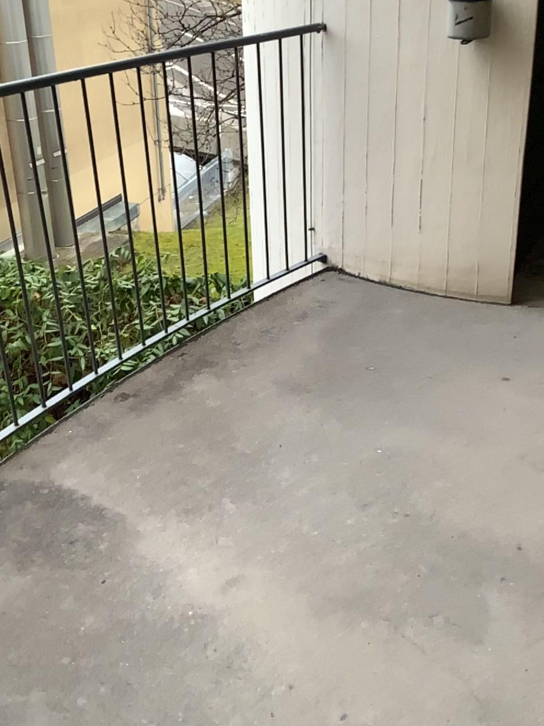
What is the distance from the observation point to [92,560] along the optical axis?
7.25 feet

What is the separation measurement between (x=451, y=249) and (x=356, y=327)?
54cm

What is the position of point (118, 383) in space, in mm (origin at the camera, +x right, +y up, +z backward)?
(-506, -67, -3032)

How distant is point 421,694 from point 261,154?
285 cm

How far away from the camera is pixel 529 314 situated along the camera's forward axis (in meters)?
3.54

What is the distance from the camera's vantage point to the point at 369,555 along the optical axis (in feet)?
7.26

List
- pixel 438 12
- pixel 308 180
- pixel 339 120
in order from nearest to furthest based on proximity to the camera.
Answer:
pixel 438 12 < pixel 339 120 < pixel 308 180

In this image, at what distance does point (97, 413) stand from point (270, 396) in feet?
1.80

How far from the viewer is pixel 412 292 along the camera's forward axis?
12.3 feet

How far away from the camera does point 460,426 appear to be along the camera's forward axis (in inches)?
109

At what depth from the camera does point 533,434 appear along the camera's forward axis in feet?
8.90

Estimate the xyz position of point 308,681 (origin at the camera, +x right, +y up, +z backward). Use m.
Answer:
(0.07, -0.63, -1.85)

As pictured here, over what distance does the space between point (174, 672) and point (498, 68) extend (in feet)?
7.93

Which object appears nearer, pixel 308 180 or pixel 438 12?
pixel 438 12

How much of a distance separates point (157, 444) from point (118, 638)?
807mm

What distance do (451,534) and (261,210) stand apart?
7.49 ft

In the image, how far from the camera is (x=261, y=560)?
2.20 m

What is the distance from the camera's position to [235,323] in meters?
3.53

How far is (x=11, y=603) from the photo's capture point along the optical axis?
2.07m

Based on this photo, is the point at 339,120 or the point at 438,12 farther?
the point at 339,120

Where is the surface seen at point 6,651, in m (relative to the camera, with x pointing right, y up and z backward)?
(-0.55, -0.60, -1.94)

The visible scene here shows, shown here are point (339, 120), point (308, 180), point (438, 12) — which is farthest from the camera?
point (308, 180)
